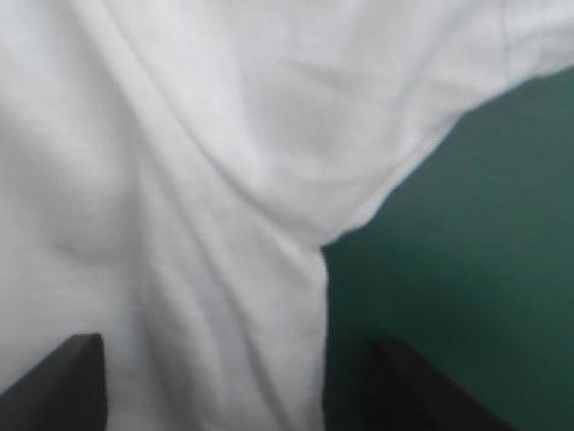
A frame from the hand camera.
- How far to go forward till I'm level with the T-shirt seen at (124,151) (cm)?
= 0.9
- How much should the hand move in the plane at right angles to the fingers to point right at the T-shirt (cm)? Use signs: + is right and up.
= [-2.2, 4.6]
